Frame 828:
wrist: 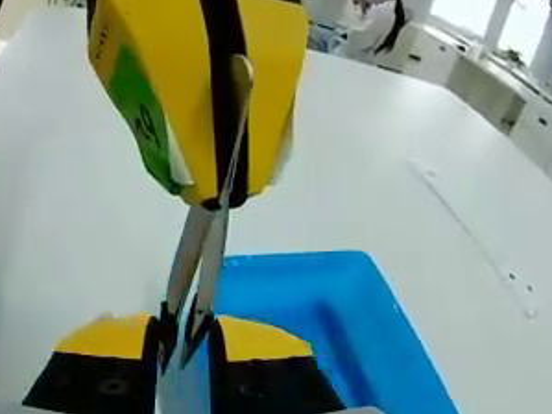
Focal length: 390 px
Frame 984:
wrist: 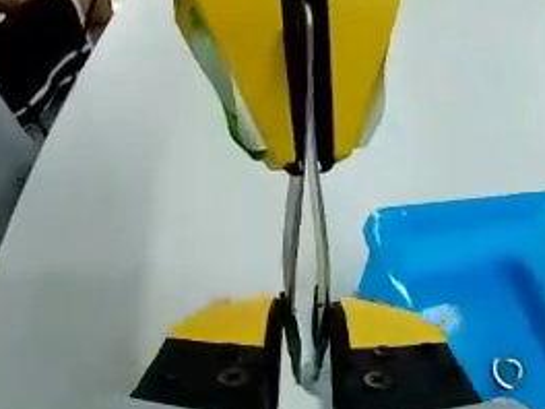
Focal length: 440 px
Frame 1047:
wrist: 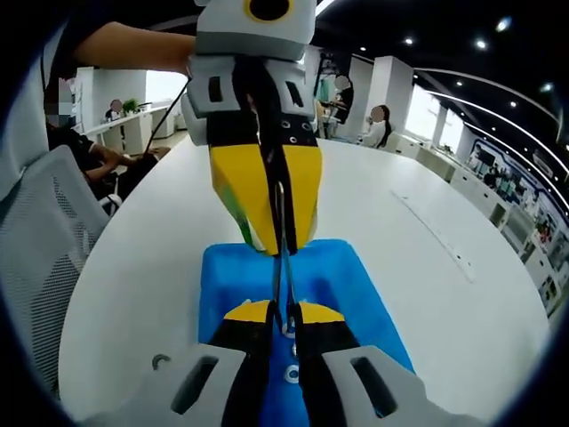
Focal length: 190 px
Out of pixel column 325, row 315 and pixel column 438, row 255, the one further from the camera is pixel column 438, row 255.
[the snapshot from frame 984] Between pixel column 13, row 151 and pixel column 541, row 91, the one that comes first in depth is pixel column 13, row 151.
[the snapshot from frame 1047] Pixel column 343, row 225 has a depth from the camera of 11 in.
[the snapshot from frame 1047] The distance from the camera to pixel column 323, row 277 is 7 in.
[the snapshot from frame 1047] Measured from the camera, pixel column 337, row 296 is 6 in away.
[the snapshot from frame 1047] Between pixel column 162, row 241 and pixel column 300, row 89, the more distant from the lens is pixel column 162, row 241.
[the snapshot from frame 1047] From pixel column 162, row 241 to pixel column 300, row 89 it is 9 in.
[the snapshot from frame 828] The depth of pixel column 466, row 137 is 31 in.
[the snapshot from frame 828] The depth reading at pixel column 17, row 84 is 14 in.
